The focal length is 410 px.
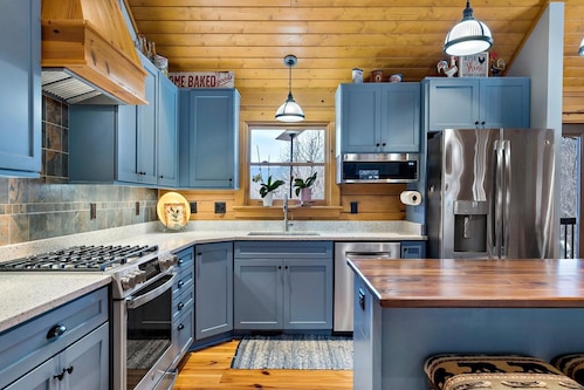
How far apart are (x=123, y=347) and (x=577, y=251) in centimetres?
449

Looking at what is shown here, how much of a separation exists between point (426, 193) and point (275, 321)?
1772mm

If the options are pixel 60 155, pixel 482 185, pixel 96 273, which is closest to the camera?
pixel 96 273

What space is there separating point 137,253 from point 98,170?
642 mm

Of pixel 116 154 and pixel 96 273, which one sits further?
pixel 116 154

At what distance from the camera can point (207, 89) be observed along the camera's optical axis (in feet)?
12.9

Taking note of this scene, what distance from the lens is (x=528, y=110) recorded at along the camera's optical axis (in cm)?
377

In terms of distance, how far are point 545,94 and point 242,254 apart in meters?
2.96

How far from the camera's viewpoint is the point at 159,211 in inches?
155

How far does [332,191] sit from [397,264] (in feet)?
7.17

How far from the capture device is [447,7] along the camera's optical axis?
368 cm

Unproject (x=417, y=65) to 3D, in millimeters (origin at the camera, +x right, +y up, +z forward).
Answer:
(1228, 1269, 4108)

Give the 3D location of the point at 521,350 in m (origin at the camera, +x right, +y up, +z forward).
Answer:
(0.92, -0.62, 1.62)

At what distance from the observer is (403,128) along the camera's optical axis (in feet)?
12.7

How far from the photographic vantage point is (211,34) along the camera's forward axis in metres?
3.86

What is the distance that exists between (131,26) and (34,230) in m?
2.20

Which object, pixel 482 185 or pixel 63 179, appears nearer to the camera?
pixel 63 179

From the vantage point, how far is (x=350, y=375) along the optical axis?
2869 millimetres

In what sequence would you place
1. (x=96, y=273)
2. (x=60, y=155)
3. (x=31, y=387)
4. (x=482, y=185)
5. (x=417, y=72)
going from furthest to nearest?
(x=417, y=72)
(x=482, y=185)
(x=60, y=155)
(x=96, y=273)
(x=31, y=387)

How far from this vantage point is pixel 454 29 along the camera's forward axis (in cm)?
218

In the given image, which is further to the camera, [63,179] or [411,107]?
[411,107]

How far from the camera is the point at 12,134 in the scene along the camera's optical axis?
1.63m

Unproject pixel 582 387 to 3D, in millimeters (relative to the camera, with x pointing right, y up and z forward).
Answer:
(938, -621, 1304)
